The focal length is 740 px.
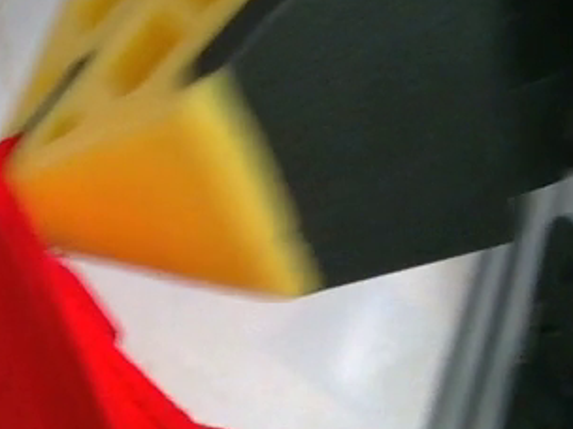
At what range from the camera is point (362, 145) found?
84 mm

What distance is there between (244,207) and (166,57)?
19mm

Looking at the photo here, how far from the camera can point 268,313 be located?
361mm

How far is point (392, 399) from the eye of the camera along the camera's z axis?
371 mm

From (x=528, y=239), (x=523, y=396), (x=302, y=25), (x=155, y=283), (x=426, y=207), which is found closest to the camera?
(x=302, y=25)

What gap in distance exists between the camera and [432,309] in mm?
411

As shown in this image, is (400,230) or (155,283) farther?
(155,283)

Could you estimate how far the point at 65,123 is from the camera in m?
0.090

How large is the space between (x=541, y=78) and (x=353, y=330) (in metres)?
0.294

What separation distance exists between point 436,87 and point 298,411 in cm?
28.0

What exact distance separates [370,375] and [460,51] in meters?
0.305

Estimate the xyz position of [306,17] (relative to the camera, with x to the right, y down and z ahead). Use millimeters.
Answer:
(2, -19, 73)

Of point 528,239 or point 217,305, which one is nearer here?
point 217,305

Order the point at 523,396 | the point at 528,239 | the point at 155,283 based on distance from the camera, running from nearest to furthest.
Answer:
1. the point at 155,283
2. the point at 523,396
3. the point at 528,239

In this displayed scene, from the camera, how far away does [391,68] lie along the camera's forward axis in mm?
80

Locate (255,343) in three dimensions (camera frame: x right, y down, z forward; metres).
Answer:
(-0.015, 0.061, 0.350)

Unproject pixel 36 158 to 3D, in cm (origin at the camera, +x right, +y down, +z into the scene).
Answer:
(-3.1, -0.7, 8.8)

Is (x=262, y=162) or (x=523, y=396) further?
(x=523, y=396)

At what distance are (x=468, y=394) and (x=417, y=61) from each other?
342 mm

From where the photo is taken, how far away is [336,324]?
14.82 inches

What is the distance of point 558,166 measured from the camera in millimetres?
107

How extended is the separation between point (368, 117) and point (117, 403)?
0.041 meters

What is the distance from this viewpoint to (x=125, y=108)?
82mm
